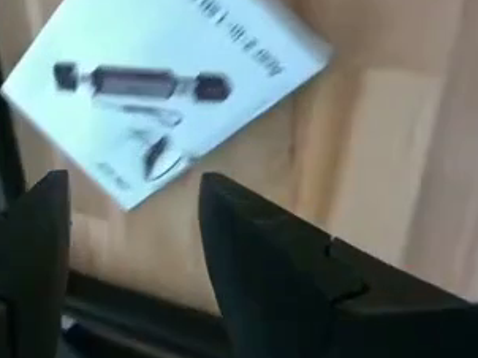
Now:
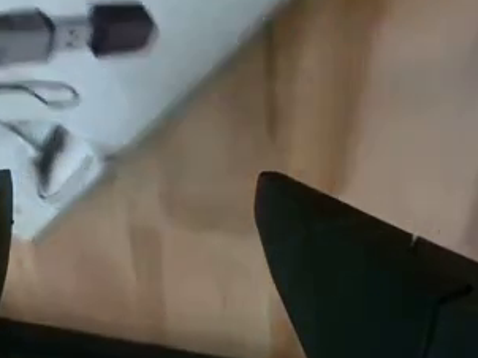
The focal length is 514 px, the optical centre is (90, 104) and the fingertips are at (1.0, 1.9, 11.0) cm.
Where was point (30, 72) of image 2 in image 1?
[157, 103]
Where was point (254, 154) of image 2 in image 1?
[280, 170]
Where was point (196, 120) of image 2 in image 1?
[246, 144]
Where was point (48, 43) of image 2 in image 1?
[171, 89]
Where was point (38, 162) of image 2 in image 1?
[147, 157]
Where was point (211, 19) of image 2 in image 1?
[260, 91]
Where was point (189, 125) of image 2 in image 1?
[242, 147]
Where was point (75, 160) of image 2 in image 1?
[171, 158]
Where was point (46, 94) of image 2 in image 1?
[164, 116]
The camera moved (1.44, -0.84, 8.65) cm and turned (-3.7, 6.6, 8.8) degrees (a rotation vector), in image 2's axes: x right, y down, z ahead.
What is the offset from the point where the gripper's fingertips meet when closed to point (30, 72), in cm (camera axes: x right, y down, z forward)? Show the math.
Match in image 1: (157, 103)
Lens distortion: small
Corrected for the turn = (157, 103) rotated by (3.7, -6.6, -8.8) degrees = (94, 64)
Parallax in x = 94 - 30 = 64 px
Pixels from centre = 94 - 90 = 4 px
Depth = (focal length * move right - pixels from centre * move ahead) / parallax = (514 * 1.44 - 4 * 8.65) / 64 = (740.16 - 34.6) / 64 = 705.56 / 64 = 11.0 cm
Right of the camera = (x - centre x) * depth / focal length = (30 - 90) * 11.0 / 514 = -1.3 cm
Down from the camera = (y - centre y) * depth / focal length = (72 - 104) * 11.0 / 514 = -0.7 cm
Offset = (right, down, depth) - fingertips = (-1.3, -0.7, 11.0) - (1.0, 1.9, 11.0) = (-2.3, -2.6, 0.0) cm
Between the fingers? no
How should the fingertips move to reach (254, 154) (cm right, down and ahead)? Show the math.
Match in image 1: (280, 170)
Lens distortion: small
Corrected for the turn = (280, 170) rotated by (3.7, -6.6, -8.8) degrees = (220, 111)
Parallax in y = 111 - 154 = -43 px
Pixels from centre = 111 - 104 = 7 px
Depth = (focal length * move down - pixels from centre * move ahead) / parallax = (514 * (-0.84) - 7 * 8.65) / (-43) = (-431.76 - 60.55) / (-43) = -492.31 / (-43) = 11.4 cm
Right of the camera = (x - centre x) * depth / focal length = (254 - 90) * 11.4 / 514 = 3.6 cm
Down from the camera = (y - centre y) * depth / focal length = (154 - 104) * 11.4 / 514 = 1.1 cm
Offset = (right, down, depth) - fingertips = (3.6, 1.1, 11.4) - (1.0, 1.9, 11.0) = (2.6, -0.8, 0.4) cm
Between the fingers? maybe
